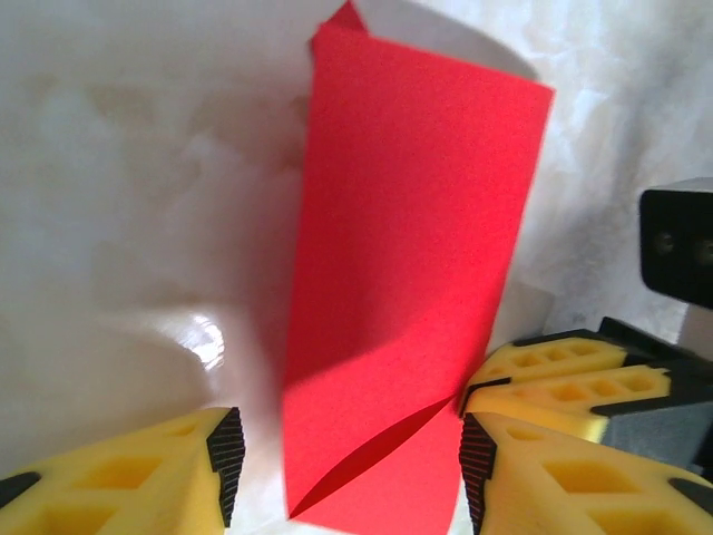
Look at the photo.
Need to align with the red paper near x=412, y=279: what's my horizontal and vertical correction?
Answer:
Right 0.6 inches; up 0.7 inches.
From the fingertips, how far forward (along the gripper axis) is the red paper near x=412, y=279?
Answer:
1.5 inches.
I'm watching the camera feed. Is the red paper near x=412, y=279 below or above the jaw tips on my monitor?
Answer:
Above.
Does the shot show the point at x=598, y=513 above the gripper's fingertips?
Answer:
No.
